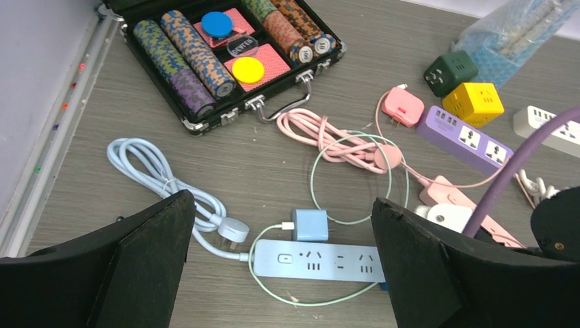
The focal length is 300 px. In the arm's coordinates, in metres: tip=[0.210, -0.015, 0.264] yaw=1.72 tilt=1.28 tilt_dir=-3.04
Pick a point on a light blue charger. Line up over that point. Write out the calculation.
Light blue charger: at (310, 224)
Where the gripper would land: (253, 253)
Offset right in the image ≈ 0.070 m
Offset up in the image ≈ 0.038 m
Image right, in the arm's axes = (cos(yaw), sin(yaw)) = (cos(1.72), sin(1.72)) = (-0.149, 0.989)
Image up, in the arm's axes = (-sin(yaw), cos(yaw)) = (-0.989, -0.149)
Move = offset right * image right + offset up * image up = 0.070 * (-0.149, 0.989) + 0.038 * (-0.989, -0.149) = (-0.048, 0.064) m
Target = tip + move = (0.210, -0.015) + (-0.048, 0.064) = (0.162, 0.049) m
Length of the move = sqrt((-0.048)^2 + 0.064^2) = 0.080 m
Lined up before moving (within 0.02 m)? 0.080 >= 0.02, so no
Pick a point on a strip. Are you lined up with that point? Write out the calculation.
Strip: at (318, 258)
Where the gripper would land: (253, 253)
Offset right in the image ≈ 0.081 m
Offset up in the image ≈ -0.005 m
Image right, in the arm's axes = (cos(yaw), sin(yaw)) = (cos(1.72), sin(1.72)) = (-0.149, 0.989)
Image up, in the arm's axes = (-sin(yaw), cos(yaw)) = (-0.989, -0.149)
Move = offset right * image right + offset up * image up = 0.081 * (-0.149, 0.989) + (-0.005) * (-0.989, -0.149) = (-0.007, 0.081) m
Target = tip + move = (0.210, -0.015) + (-0.007, 0.081) = (0.203, 0.066) m
Length of the move = sqrt((-0.007)^2 + 0.081^2) = 0.081 m
Lined up (within 0.02 m)? 0.081 >= 0.02, so no
